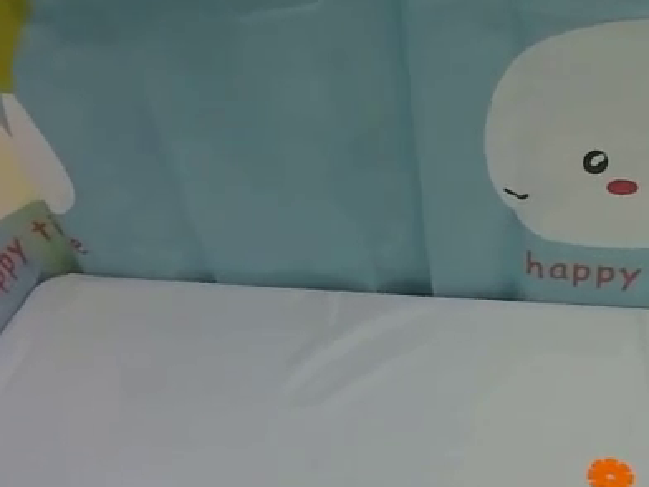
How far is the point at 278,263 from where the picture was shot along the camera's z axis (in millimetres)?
710

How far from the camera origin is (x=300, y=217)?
2.160 ft

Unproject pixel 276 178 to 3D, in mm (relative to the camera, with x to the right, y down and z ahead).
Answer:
(-36, -55, 632)

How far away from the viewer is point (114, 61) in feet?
1.898

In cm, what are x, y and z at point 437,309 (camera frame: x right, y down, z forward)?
(10.5, 6.9, 70.2)

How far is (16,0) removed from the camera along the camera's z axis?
559mm

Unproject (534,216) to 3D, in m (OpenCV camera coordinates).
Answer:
(0.167, -0.024, 0.603)

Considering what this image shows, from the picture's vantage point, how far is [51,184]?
686 mm

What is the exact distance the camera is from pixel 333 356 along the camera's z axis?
0.673 meters

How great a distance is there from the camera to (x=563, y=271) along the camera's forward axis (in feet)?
2.096

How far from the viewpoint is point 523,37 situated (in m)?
0.499

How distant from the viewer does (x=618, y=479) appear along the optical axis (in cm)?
51.8
